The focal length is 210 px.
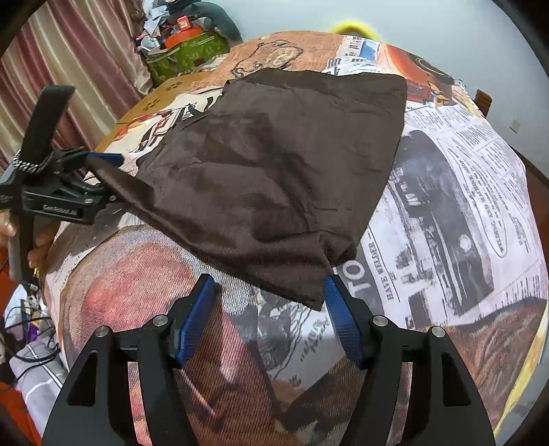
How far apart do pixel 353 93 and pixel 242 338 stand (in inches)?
10.56

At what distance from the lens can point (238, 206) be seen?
0.473 ft

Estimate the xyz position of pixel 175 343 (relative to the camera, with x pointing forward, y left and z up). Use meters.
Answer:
(0.064, 0.034, -0.043)

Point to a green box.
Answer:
(185, 51)

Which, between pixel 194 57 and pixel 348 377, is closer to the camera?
pixel 348 377

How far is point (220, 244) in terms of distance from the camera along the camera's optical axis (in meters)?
0.128

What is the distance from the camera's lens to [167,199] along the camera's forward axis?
151 millimetres

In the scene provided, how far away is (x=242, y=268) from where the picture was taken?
0.123m

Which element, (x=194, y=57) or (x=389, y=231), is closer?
(x=389, y=231)

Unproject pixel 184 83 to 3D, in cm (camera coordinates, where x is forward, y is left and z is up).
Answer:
(65.8, 33.4, 58.1)

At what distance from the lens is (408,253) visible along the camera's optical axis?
5.07 inches

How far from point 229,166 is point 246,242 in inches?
2.94

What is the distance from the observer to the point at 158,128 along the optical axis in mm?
294

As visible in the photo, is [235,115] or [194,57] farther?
[194,57]

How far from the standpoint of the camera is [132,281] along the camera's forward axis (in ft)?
0.369

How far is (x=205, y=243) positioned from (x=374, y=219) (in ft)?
0.403

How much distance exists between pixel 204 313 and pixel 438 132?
0.288 m

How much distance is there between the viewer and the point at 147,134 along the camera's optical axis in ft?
1.057
